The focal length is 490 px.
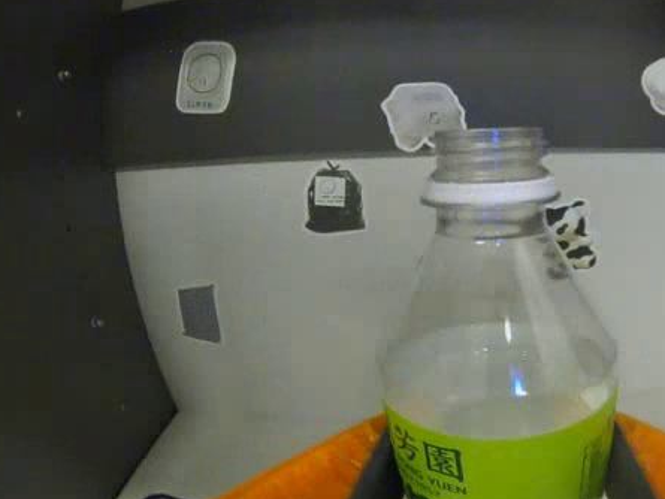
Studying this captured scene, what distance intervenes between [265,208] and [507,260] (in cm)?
19.7

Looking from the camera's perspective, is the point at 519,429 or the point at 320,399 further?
the point at 320,399

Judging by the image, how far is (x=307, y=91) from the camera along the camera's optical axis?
0.26m

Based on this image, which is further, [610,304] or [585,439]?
[610,304]

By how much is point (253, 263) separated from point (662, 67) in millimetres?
285

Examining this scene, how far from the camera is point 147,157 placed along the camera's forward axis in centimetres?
28.1

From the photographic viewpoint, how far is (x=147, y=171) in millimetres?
283

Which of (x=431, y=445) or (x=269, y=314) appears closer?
(x=431, y=445)

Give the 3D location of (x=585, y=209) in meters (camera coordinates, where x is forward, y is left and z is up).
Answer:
(0.249, -0.146, 0.026)

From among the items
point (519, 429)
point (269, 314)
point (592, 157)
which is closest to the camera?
point (519, 429)

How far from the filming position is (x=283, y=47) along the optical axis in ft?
0.83

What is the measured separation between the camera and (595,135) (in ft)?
0.78

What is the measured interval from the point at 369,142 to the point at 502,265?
0.578 feet

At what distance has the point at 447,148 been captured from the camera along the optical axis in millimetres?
104

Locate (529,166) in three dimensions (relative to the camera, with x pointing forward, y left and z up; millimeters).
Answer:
(98, -43, 21)

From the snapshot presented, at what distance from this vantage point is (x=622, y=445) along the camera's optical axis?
4.11 inches

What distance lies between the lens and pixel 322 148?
265 mm

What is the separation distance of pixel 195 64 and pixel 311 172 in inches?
4.17

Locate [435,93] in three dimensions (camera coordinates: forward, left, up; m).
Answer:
(0.247, -0.053, 0.098)

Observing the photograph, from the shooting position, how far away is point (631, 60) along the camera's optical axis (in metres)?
0.22

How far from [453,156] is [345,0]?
19.7 centimetres

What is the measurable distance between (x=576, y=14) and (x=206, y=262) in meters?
0.28

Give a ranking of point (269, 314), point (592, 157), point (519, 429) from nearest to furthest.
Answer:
1. point (519, 429)
2. point (592, 157)
3. point (269, 314)
